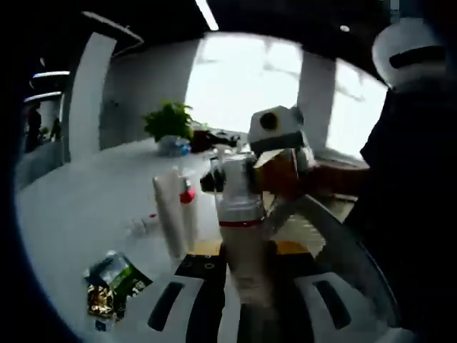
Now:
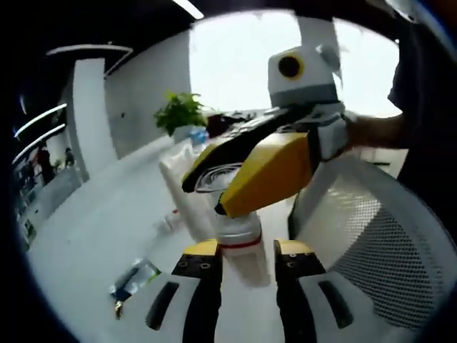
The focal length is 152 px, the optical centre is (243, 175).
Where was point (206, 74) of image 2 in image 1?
[204, 87]
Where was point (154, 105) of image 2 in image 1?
[148, 105]
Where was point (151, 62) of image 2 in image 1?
[156, 60]
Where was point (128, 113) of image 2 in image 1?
[122, 104]
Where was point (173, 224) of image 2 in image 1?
[149, 227]
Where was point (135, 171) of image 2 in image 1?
[117, 167]
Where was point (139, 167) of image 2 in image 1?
[122, 164]
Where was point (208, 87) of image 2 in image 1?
[204, 100]
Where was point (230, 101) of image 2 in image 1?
[219, 119]
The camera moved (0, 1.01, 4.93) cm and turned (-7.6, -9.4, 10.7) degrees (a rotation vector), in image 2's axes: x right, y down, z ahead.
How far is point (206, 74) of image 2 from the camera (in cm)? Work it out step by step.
In image 1: (204, 87)
Lens distortion: too large to triangulate
Depth by eye ≈ 183.1 cm
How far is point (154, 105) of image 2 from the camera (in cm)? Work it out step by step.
In image 1: (148, 105)
Lens distortion: too large to triangulate
Depth by eye ≈ 202.0 cm
